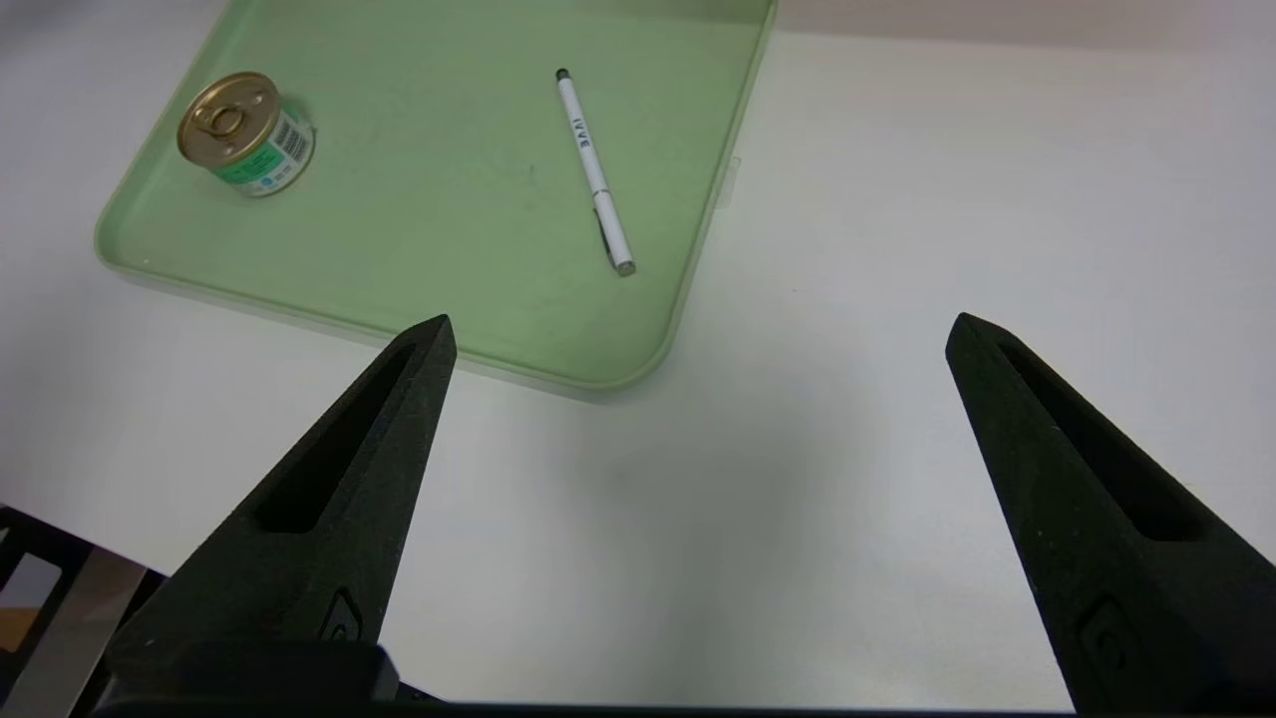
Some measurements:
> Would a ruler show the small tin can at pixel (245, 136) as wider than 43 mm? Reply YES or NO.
YES
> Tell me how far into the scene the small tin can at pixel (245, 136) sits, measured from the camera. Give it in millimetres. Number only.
363
